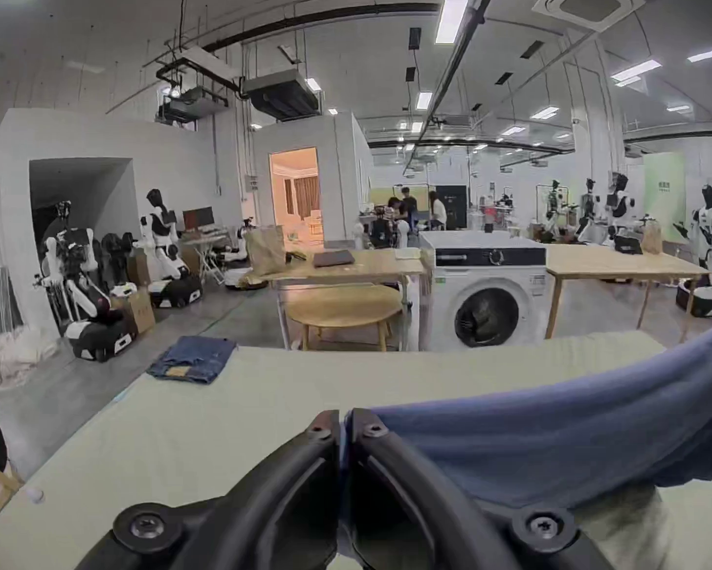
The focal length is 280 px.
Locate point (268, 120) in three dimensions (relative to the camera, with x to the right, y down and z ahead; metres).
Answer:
(-1.981, -3.857, 5.552)

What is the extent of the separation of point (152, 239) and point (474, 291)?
11.474 feet

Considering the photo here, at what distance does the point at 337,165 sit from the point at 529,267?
531.6 cm

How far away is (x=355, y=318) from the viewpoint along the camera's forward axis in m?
1.528

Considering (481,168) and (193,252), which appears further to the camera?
(481,168)

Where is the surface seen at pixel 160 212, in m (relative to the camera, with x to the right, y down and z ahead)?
(-2.405, -0.913, 2.809)

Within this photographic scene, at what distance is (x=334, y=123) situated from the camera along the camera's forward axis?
539.8 cm

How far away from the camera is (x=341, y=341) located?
6.998 ft

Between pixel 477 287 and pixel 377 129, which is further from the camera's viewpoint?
pixel 377 129

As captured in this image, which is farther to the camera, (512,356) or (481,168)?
(481,168)

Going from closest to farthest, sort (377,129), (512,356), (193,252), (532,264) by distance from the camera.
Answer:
(512,356) < (532,264) < (193,252) < (377,129)

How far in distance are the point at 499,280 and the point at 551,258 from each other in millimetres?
484

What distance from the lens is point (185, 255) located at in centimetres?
388.7

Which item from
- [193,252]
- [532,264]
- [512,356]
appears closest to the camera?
[512,356]

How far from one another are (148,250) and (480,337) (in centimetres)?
367.9

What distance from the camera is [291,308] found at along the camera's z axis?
5.659 feet

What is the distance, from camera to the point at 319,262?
152.0 cm

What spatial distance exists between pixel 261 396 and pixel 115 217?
505.3cm

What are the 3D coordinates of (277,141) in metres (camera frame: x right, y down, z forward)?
(-1.730, -3.234, 5.544)

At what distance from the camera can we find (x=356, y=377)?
2.571 feet

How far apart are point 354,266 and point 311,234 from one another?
5.326 meters

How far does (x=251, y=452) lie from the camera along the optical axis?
1.624ft

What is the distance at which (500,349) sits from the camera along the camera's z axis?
85.9 cm
